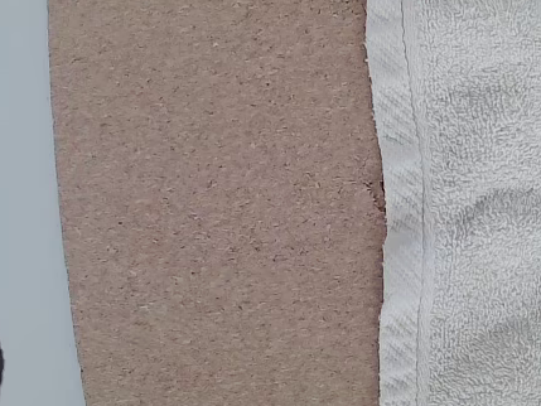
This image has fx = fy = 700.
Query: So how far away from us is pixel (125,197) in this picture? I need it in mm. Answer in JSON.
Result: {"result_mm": 248}
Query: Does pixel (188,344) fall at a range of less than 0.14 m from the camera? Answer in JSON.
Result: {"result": false}
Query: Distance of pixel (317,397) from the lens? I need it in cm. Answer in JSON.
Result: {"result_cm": 24.1}
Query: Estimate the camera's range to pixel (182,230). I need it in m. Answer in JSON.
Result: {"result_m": 0.246}
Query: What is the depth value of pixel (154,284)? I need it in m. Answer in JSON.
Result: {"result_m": 0.247}
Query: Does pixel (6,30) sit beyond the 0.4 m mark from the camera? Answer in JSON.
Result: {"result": false}
